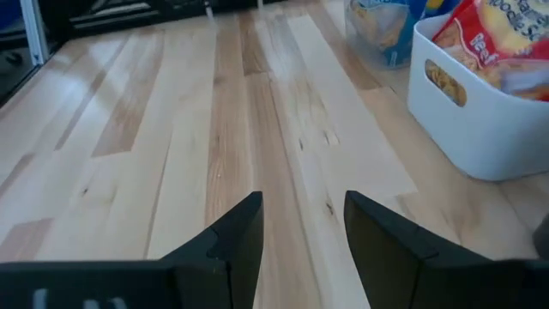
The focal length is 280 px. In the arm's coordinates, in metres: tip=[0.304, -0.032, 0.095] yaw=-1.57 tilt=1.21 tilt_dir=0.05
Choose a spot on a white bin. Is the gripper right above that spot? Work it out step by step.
White bin: at (480, 129)
Spot straight below the gripper: (315, 303)
Gap right in the picture ≈ 0.130 m
Gap up in the picture ≈ 0.092 m
Picture right, in the arm's axes = (cos(yaw), sin(yaw)) = (cos(-1.57), sin(-1.57)) = (0.001, -1.000)
Picture up, in the arm's axes = (-sin(yaw), cos(yaw)) = (1.000, 0.001)
Move = gap right × picture right + gap up × picture up = 0.130 × (0.001, -1.000) + 0.092 × (1.000, 0.001) = (0.092, -0.130) m
New position = tip + move = (0.304, -0.032) + (0.092, -0.130) = (0.396, -0.162) m
Length of the move = √(0.092² + (-0.130)²) = 0.159 m
Lined up (within 0.02 m)? 0.159 ≥ 0.02, so no
